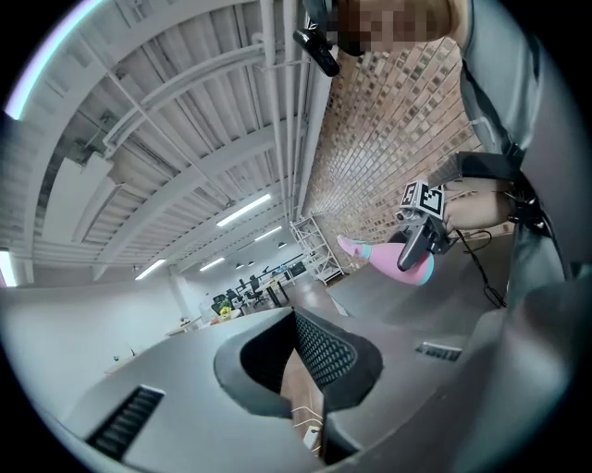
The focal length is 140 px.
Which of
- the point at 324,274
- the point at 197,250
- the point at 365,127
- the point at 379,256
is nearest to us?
the point at 379,256

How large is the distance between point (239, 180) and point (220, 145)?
994 millimetres

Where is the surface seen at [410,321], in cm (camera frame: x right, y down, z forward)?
(45.0, 35.7, 40.4)

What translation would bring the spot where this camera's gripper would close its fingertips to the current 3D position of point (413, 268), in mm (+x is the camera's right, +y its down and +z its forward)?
(229, 20, 121)

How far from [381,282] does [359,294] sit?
17.5cm

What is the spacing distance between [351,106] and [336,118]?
0.268 meters

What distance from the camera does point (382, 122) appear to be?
0.778m

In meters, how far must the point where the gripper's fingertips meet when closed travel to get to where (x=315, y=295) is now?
3.677

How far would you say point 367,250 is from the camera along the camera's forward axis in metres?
0.274

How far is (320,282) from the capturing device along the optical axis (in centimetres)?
420.7

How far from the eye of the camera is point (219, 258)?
4954mm

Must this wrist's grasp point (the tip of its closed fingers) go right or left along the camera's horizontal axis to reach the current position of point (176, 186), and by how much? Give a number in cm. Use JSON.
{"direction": "left", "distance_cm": 171.0}

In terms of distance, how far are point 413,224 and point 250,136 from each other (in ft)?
7.167

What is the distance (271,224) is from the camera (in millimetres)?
5222

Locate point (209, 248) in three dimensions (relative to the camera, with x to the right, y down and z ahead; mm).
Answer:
(-3180, 619, 4618)

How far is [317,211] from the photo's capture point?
10.778ft

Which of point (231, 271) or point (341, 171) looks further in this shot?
point (231, 271)

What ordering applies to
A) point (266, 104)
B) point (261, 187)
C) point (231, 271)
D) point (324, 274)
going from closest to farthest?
point (266, 104) < point (261, 187) < point (324, 274) < point (231, 271)

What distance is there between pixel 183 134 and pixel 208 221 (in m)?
2.438

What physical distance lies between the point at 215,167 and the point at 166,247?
315.2 cm

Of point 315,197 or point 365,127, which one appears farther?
point 315,197

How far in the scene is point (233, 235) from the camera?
467.0 cm

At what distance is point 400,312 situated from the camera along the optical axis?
19.20 inches

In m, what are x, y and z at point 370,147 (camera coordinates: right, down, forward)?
(0.649, -0.746, 1.030)

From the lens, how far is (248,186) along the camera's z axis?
2968 mm

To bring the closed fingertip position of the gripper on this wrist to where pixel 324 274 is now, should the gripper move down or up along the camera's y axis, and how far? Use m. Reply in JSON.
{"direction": "down", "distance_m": 1.219}

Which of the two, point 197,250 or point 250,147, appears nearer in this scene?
point 250,147
